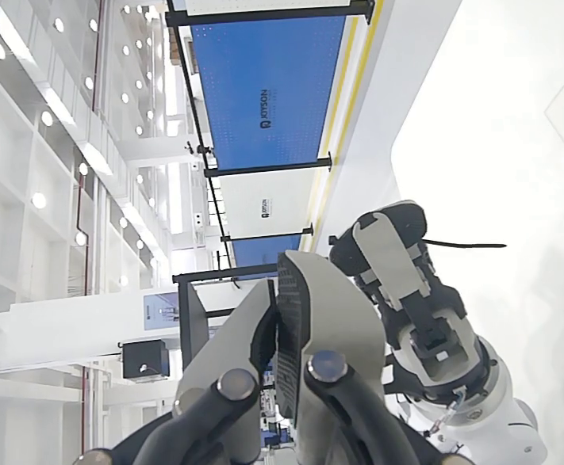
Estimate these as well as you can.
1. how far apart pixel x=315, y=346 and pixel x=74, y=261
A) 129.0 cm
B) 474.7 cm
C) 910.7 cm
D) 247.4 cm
B
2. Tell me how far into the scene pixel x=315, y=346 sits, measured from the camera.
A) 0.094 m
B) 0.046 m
A
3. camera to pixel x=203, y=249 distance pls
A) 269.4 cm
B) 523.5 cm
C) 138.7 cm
B
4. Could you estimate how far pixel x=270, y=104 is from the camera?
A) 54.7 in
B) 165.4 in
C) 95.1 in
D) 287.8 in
C
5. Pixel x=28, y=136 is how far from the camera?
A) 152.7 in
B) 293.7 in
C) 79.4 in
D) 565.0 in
A
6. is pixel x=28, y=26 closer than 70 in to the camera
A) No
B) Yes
A
